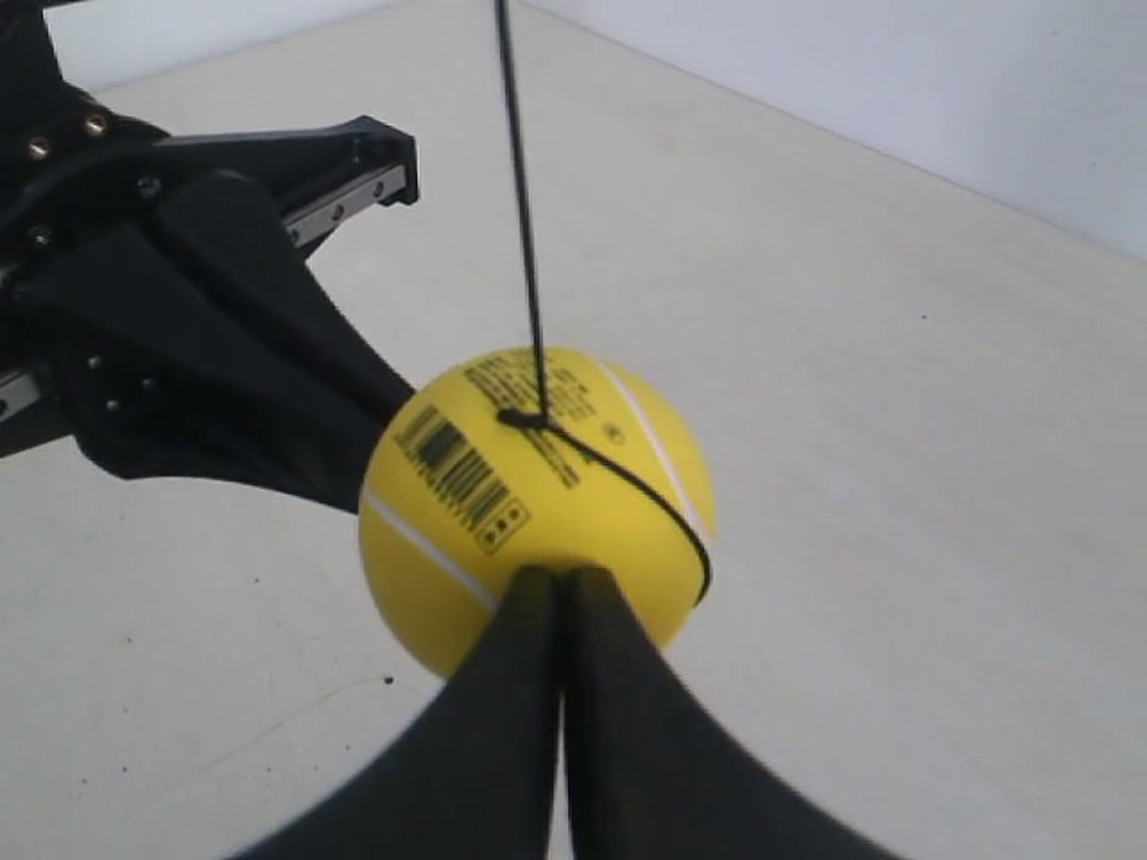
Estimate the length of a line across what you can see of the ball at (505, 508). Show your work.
True size ≈ 5.1 cm
Edge pixels: (359, 529), (709, 480)
Size in the image = sqrt((709 - 359)^2 + (529 - 480)^2) = 353 px
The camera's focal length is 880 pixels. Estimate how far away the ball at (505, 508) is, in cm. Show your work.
Distance = focal length * true size / size in the image = 880 * 5.1 / 353 = 12.7 cm
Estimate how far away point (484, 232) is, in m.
0.61
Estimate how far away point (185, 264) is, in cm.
16.7
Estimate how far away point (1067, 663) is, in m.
0.35
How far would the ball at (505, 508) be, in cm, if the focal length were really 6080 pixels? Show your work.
Distance = focal length * true size / size in the image = 6080 * 5.1 / 353 = 87.8 cm
